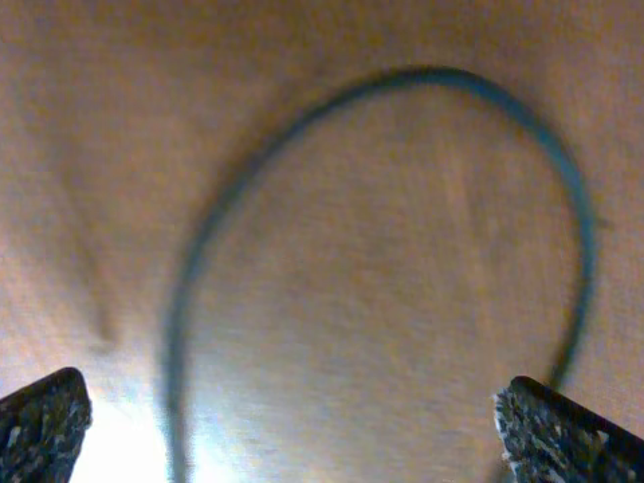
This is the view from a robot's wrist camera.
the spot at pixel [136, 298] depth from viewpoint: 10.5 cm
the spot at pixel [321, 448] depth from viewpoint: 12.7 cm
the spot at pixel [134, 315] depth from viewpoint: 10.6 cm
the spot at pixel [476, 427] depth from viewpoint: 13.6 cm
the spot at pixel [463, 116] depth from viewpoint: 11.0 cm
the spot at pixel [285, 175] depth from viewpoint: 10.5 cm
